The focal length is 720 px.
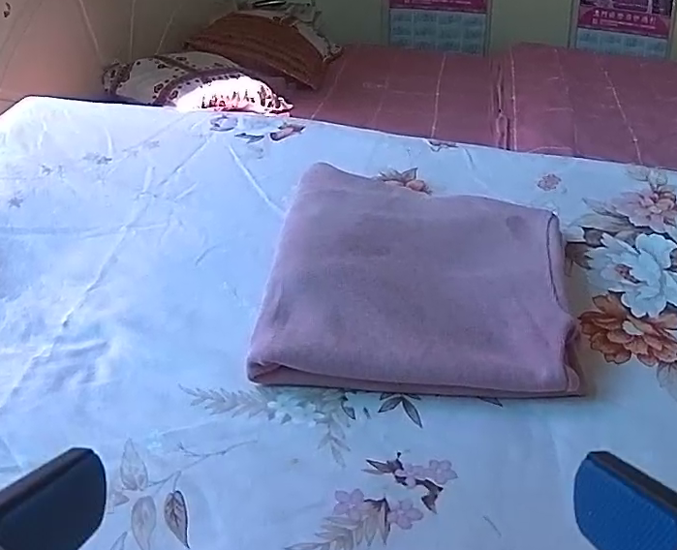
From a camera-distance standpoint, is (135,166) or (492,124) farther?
(492,124)

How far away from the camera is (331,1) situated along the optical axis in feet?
8.984

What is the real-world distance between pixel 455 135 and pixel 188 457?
1.343 meters

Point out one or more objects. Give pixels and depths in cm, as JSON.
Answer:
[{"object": "pillows", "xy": [207, 83], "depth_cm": 156.3}]

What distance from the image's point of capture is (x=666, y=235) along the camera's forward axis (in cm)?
70.2

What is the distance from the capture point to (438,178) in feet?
2.614

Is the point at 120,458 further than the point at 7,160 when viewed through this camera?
No

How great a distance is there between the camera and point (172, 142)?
0.846 m

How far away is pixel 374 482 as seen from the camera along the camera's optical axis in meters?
0.444

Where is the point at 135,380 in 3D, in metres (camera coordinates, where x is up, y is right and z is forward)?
(-0.078, -0.152, 0.522)

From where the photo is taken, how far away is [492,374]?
0.501 m

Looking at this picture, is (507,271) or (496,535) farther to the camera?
(507,271)

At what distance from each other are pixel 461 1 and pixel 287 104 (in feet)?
4.009

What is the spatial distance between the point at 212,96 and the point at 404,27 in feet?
4.643

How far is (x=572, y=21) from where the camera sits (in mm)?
2637

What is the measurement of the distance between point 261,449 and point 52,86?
1.238 m

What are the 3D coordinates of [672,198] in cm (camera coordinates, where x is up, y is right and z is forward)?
(9.0, 38.5, 76.8)

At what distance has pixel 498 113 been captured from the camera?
1.779 meters
